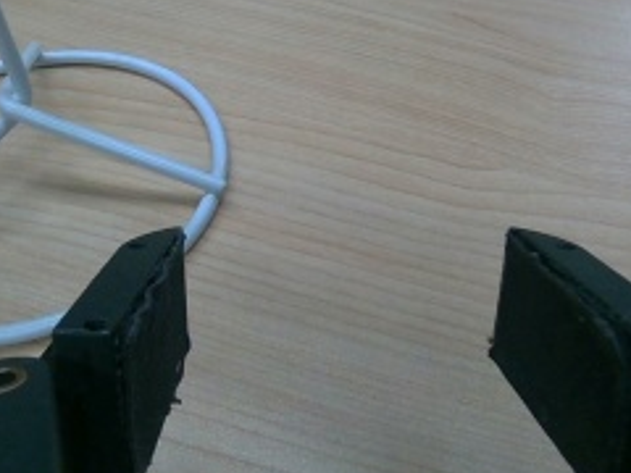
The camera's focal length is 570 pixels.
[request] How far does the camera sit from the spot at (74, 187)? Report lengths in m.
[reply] 0.189 meters, roughly.
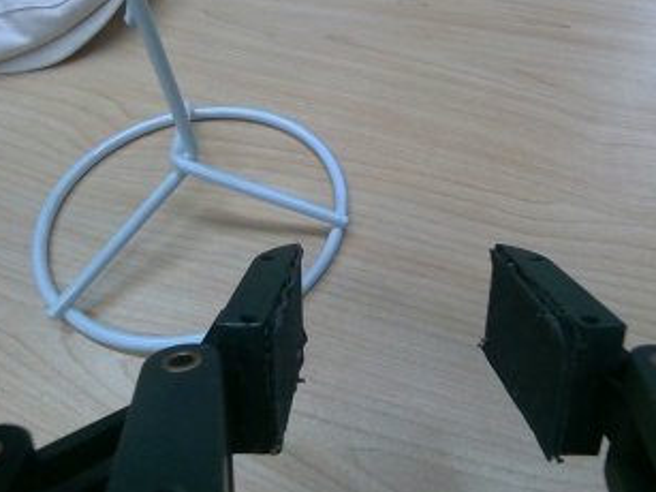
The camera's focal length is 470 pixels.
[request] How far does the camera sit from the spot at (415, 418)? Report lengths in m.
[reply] 0.155 meters, roughly.
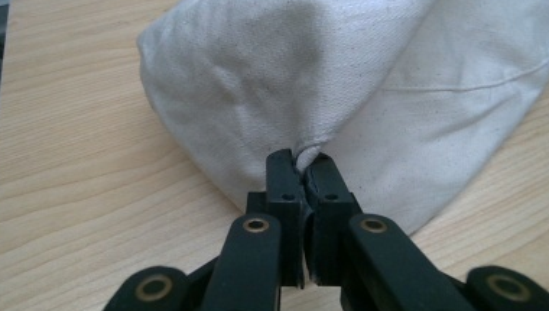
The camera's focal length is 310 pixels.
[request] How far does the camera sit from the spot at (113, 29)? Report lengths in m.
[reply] 0.241 meters, roughly.
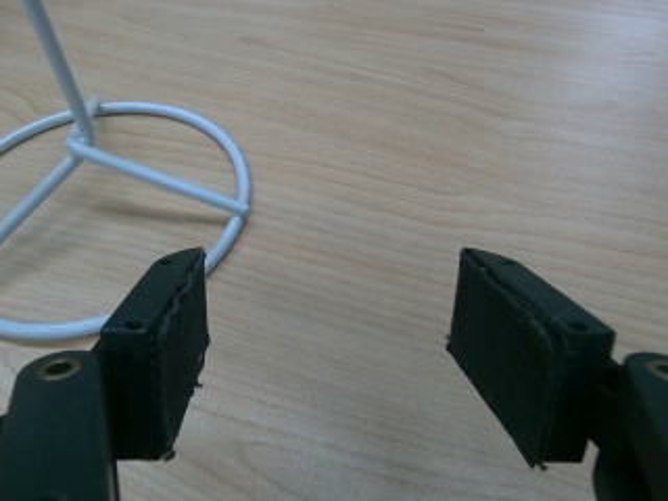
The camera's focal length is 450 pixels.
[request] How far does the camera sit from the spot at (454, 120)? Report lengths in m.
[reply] 0.231 meters, roughly.
